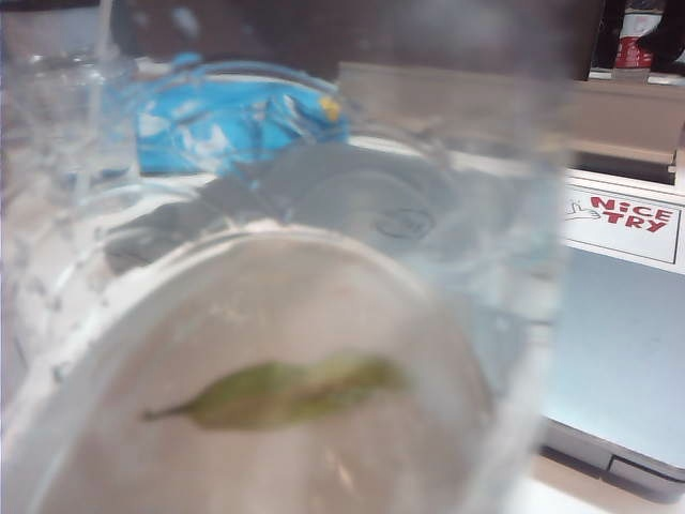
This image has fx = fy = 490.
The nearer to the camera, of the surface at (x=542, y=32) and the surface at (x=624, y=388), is the surface at (x=624, y=388).
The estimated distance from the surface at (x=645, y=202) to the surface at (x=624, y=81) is 20 centimeters.
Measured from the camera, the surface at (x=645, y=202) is 33 centimeters away.
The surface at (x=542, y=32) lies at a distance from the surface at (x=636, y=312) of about 37 centimeters.
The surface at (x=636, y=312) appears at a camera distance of 23 centimeters.
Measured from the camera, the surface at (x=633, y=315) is 23 centimeters away.
